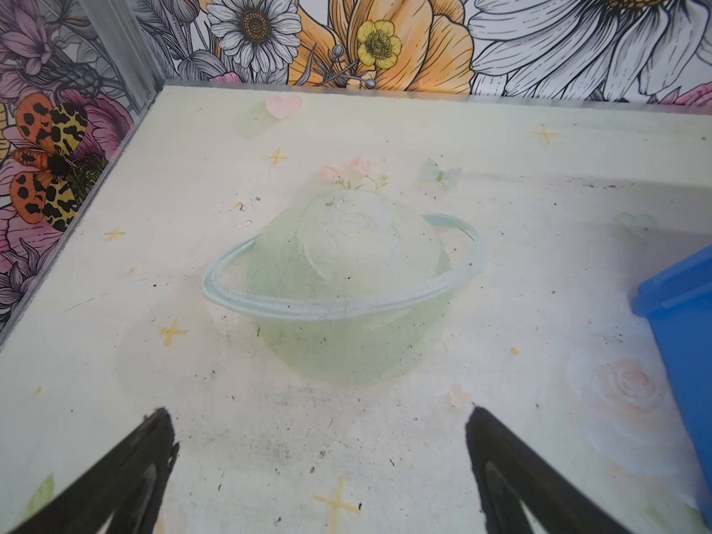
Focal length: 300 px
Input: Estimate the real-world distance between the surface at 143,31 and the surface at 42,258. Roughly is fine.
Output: 33 centimeters
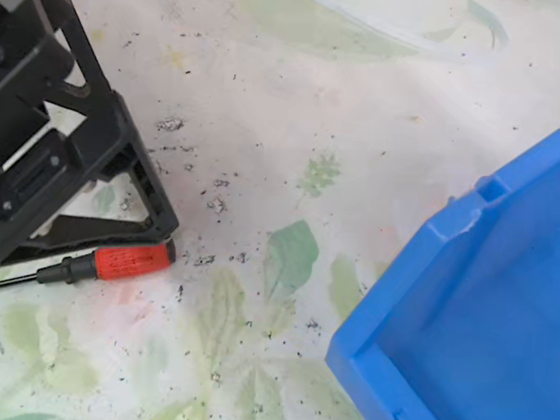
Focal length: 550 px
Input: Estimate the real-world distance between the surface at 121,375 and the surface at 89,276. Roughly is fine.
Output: 5 centimeters
